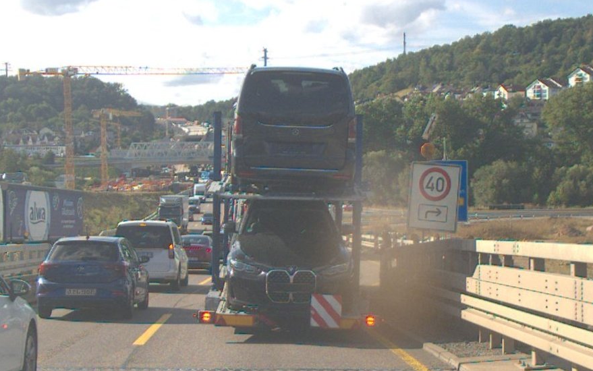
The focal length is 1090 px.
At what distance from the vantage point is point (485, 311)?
13.6 m

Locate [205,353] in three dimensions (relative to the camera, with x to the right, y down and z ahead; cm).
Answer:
(-115, 202, 1365)

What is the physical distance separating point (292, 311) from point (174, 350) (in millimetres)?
2926

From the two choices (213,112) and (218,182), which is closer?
(218,182)

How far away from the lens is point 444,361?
13.0 meters

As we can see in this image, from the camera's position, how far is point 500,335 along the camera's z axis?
1361 cm

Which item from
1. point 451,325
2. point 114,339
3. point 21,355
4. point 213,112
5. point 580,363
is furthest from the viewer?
point 213,112

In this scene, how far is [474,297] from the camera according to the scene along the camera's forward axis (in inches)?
548

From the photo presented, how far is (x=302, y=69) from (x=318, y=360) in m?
4.43

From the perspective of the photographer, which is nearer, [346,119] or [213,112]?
[346,119]

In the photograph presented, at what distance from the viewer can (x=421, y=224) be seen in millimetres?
27321

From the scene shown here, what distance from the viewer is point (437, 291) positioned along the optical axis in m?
16.4

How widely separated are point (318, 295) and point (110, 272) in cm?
568

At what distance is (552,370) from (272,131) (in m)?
5.79

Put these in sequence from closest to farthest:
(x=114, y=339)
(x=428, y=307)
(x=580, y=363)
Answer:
1. (x=580, y=363)
2. (x=114, y=339)
3. (x=428, y=307)

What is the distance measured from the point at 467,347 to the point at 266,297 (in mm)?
2879

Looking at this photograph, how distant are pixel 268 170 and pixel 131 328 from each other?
3.68 m

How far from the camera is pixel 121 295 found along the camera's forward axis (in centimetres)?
1881

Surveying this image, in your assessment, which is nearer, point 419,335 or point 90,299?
point 419,335

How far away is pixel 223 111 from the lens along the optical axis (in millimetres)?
18510

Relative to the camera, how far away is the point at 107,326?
17.8 m

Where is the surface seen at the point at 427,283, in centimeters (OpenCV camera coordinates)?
(208, 149, 1735)

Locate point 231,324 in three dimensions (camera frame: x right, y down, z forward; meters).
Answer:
(-0.90, 1.83, 14.98)
